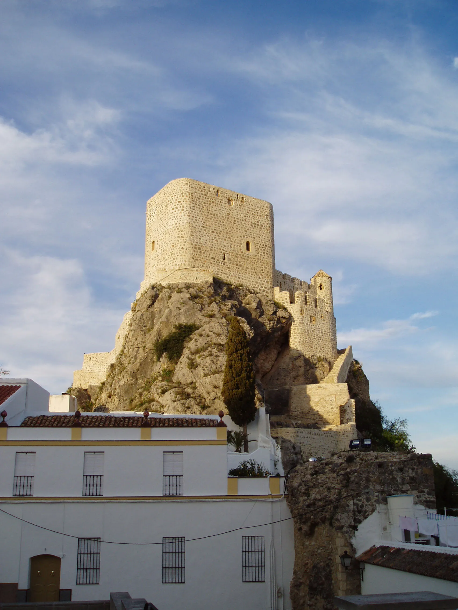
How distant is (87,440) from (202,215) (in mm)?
28468

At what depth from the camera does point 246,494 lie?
65.2 ft

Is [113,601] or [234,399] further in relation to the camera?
[234,399]

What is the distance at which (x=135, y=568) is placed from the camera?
1861 centimetres

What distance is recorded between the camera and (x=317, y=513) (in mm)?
17125

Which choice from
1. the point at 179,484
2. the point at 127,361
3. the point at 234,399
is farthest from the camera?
the point at 127,361

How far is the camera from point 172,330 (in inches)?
1587

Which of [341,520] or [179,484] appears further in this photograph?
[179,484]

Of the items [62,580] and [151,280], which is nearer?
[62,580]

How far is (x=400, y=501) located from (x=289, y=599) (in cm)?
553

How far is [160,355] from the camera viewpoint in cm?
3966

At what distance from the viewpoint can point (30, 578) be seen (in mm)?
18359

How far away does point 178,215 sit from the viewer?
4534 centimetres

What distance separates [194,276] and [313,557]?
28.2 meters

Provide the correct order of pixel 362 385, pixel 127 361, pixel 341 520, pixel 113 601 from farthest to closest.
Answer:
pixel 362 385, pixel 127 361, pixel 341 520, pixel 113 601

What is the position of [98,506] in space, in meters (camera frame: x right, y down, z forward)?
(-4.06, 6.29, 19.11)

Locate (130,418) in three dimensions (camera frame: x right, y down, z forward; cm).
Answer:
(-346, 402, 2161)

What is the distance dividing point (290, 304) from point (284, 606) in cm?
3003

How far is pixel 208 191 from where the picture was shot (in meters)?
47.0

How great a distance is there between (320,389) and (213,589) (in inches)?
970

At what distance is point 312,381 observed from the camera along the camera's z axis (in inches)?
1797

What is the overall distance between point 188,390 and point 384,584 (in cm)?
2250

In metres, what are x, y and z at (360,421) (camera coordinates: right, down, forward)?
(9.84, 8.73, 45.78)
